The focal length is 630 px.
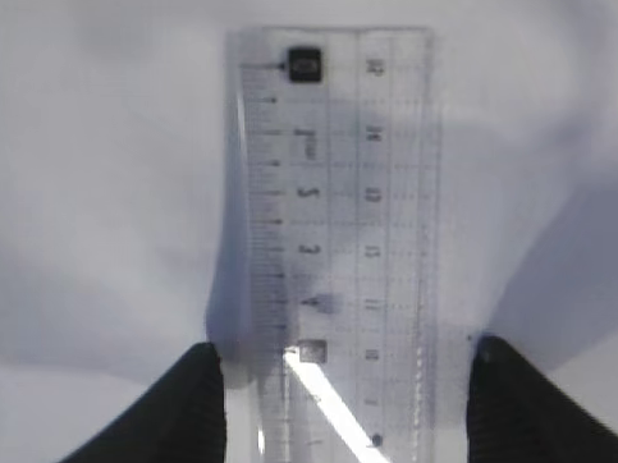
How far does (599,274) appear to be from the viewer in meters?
0.11

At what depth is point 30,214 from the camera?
4.50 inches

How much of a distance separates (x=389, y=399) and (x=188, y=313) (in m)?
0.04

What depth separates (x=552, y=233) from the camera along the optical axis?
103 millimetres

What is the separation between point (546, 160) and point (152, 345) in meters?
0.08

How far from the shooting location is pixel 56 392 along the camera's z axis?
135mm

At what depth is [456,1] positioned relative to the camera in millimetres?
88

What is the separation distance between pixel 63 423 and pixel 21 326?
0.03 metres

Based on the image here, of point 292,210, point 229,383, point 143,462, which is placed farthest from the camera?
point 229,383

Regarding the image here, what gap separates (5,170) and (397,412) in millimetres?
85

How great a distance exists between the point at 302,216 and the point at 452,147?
0.03 m

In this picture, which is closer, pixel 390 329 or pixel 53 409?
pixel 390 329

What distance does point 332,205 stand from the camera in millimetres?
105

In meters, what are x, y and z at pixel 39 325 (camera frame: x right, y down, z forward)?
(-0.052, 0.018, 0.127)

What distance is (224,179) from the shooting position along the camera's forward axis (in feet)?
0.35

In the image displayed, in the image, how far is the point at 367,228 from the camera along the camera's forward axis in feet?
0.35

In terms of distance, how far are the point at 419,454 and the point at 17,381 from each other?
0.278 feet

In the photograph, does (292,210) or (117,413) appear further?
(117,413)

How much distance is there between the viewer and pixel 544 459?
80mm

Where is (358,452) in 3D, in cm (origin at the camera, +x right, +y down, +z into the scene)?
(1.1, 4.7, 13.3)

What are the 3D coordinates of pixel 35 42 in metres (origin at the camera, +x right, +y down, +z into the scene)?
(-0.042, -0.029, 0.099)

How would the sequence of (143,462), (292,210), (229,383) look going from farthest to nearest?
(229,383), (292,210), (143,462)

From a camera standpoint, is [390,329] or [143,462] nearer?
[143,462]
